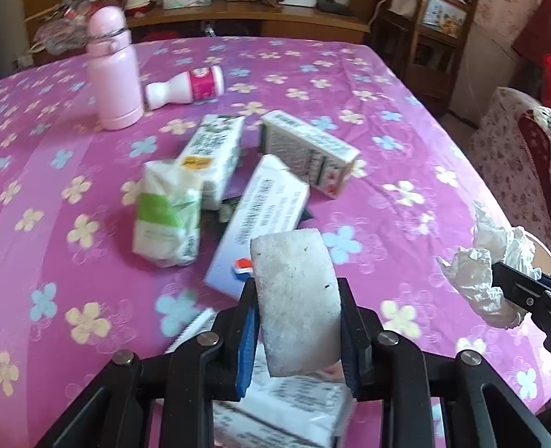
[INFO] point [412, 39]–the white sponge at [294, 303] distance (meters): 1.457
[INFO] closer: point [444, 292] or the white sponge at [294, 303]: white sponge at [294, 303]
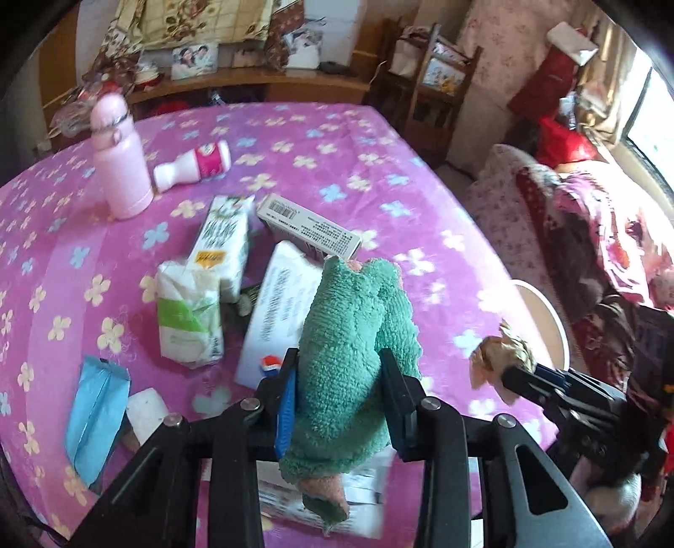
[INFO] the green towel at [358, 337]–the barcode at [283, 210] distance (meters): 0.174
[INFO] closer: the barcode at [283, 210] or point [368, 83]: barcode at [283, 210]
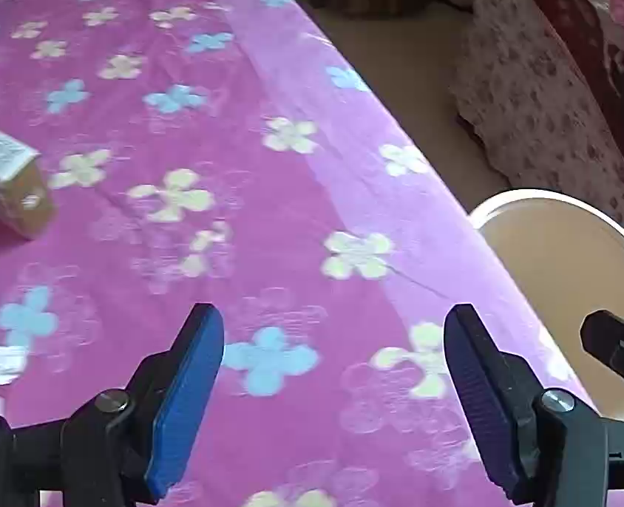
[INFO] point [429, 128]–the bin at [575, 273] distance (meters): 0.645
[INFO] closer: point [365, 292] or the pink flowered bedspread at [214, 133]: point [365, 292]
